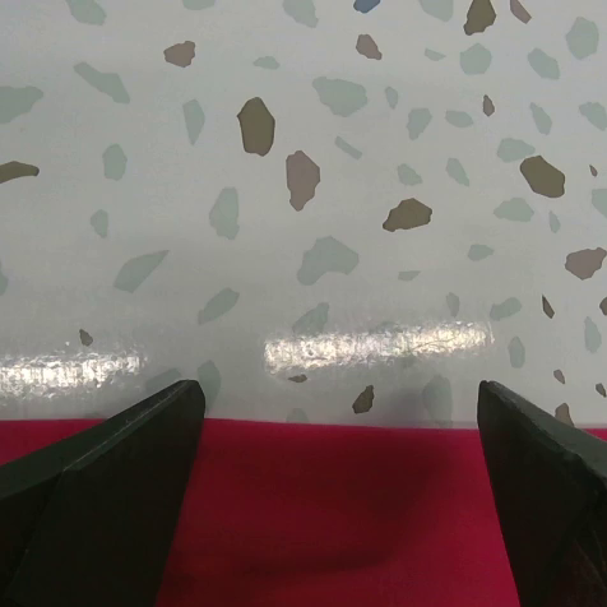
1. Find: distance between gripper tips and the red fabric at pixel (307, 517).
1.7 inches.
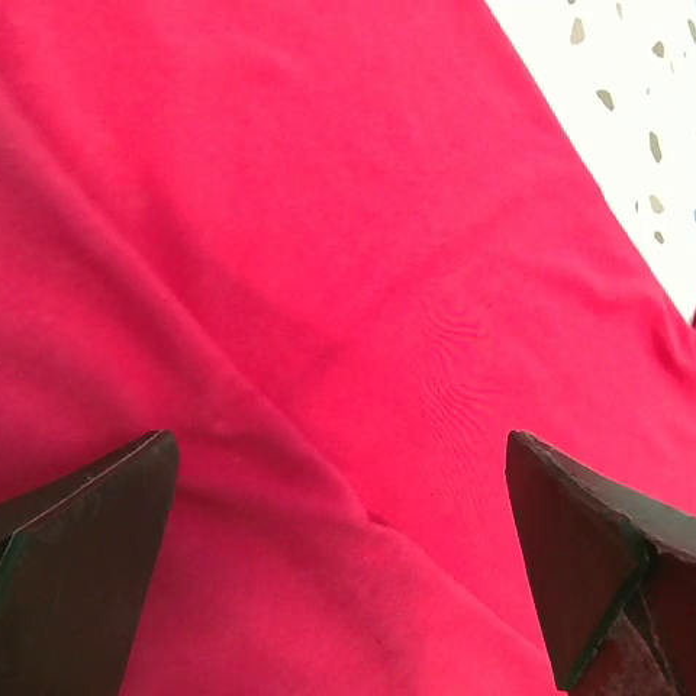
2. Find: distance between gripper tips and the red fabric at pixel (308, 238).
2.9 inches.
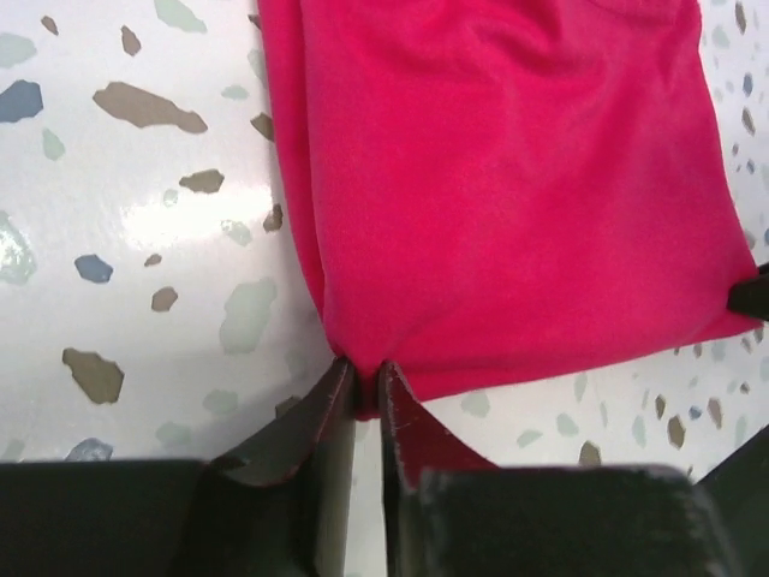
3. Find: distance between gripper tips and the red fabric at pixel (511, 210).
3.3 inches.
